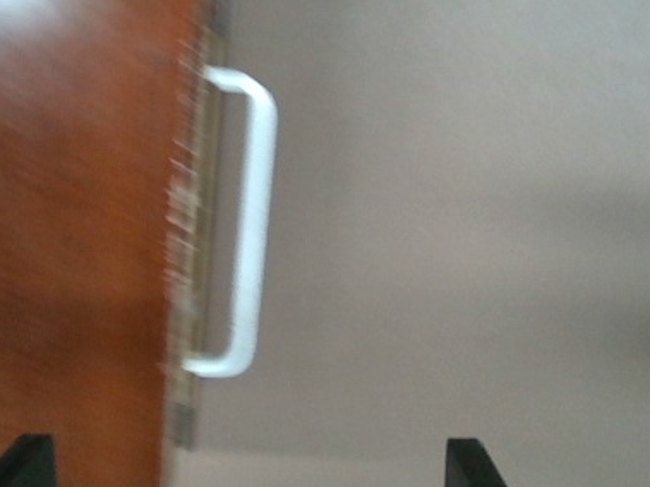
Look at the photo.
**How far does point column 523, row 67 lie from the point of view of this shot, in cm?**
51.5 cm

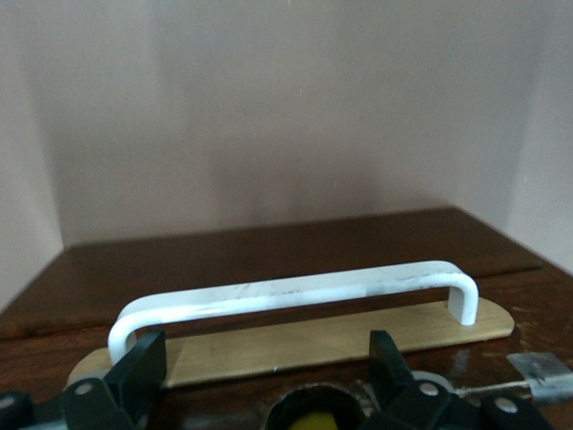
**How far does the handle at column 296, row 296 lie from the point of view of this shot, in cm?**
15.5 cm

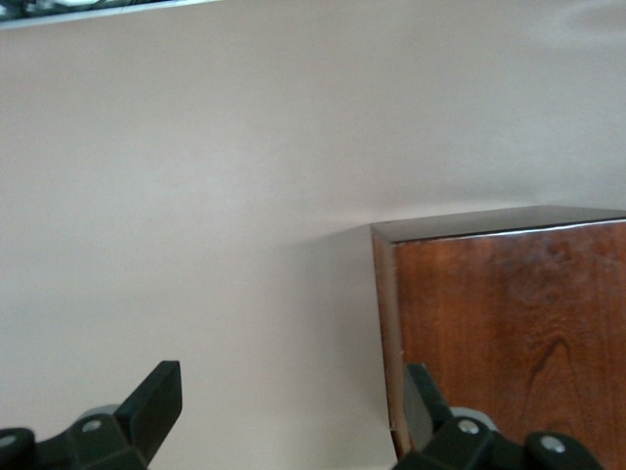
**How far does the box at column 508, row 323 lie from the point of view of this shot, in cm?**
38.1 cm

